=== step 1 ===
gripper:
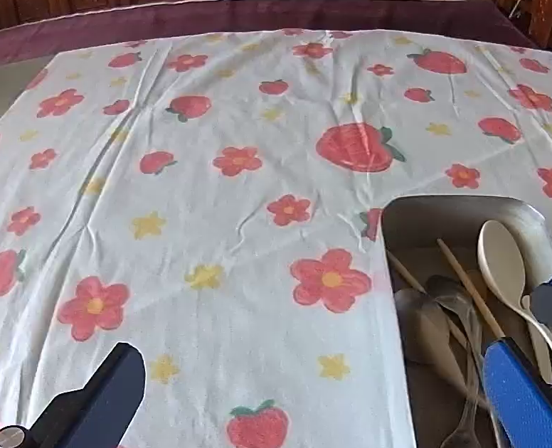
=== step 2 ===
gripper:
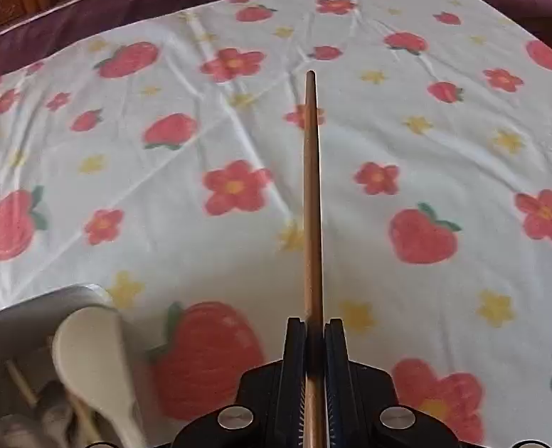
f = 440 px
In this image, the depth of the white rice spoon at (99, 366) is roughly 230 millimetres.
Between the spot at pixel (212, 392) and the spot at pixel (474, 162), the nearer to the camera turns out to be the spot at pixel (212, 392).
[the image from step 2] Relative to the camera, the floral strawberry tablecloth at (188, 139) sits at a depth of 378 millimetres.
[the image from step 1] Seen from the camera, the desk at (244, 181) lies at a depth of 380 millimetres.
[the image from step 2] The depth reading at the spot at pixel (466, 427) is 213 millimetres.
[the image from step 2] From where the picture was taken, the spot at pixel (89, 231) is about 325 millimetres away.
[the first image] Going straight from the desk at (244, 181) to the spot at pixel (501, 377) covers 306 millimetres.
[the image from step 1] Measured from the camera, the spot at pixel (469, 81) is 510 millimetres away.
